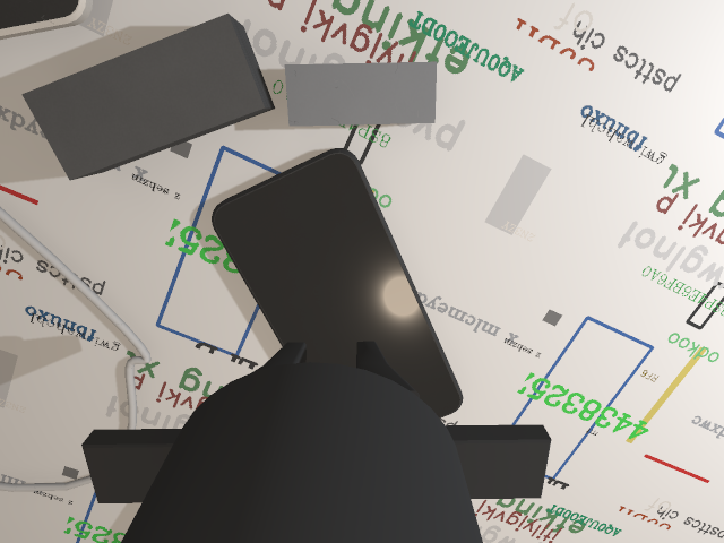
Tell me how much farther the gripper must advance to line up with the block at (x=152, y=98).
Approx. 51 millimetres.
Tell me how much farther the gripper must advance to line up with the block at (x=361, y=93).
Approx. 63 millimetres.
Tell me how much farther the gripper must advance to line up with the phone at (x=334, y=272).
Approx. 68 millimetres.
Tell me how much farther the gripper must advance to line up with the surface at (x=354, y=190).
Approx. 69 millimetres.
Tell me how much farther the gripper must advance to line up with the surface at (x=723, y=448).
Approx. 77 millimetres.
Tell me how much farther the gripper must advance to line up with the surface at (x=129, y=191).
Approx. 75 millimetres.
In which lateral direction, left or right, does the block at (x=152, y=98) sit relative to the gripper?
Left, judging by the image.
Camera view: the block at (x=361, y=93) left or right of the gripper?
I'm going with right.
